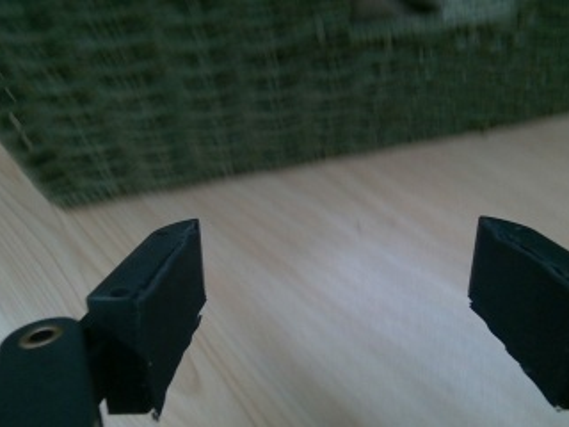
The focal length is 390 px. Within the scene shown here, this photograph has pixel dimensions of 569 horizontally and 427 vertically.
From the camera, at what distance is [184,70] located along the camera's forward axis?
0.473 feet

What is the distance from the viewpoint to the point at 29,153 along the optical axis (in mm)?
158

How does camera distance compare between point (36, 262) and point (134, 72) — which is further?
point (36, 262)

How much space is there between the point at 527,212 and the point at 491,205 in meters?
0.017

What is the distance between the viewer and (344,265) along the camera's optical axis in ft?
0.552

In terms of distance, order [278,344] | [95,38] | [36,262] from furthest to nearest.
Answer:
[36,262] → [278,344] → [95,38]

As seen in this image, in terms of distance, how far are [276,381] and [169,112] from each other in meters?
0.112

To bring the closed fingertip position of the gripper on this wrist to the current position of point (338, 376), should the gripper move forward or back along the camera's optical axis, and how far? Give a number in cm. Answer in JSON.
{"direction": "forward", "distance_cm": 3.1}

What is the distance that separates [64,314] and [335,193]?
0.128 m

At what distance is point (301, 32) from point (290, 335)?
115 mm

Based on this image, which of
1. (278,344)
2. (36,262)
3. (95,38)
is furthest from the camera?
(36,262)

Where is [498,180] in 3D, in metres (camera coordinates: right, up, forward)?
(0.110, 0.017, 0.192)

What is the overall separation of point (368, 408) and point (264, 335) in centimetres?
4.7

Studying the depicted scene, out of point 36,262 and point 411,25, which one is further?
point 36,262

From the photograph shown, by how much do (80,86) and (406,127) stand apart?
0.146m

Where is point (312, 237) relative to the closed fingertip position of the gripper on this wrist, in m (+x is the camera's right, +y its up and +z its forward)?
(-0.002, -0.004, 0.065)

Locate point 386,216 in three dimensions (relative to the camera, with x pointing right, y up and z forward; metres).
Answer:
(0.049, -0.001, 0.182)

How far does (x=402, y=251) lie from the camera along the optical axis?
0.561 feet

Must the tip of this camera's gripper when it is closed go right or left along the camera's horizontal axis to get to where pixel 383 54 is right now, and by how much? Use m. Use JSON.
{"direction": "right", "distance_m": 0.027}

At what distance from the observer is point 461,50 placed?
6.52 inches

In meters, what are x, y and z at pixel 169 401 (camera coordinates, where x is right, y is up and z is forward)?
(-0.041, -0.067, 0.140)

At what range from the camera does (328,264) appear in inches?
6.65

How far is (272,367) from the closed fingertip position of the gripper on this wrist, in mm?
64

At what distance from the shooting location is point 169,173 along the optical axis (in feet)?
0.601

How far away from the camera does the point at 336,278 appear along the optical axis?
0.165 metres

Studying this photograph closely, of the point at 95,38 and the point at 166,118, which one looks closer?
the point at 95,38

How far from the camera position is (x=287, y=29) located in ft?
0.459
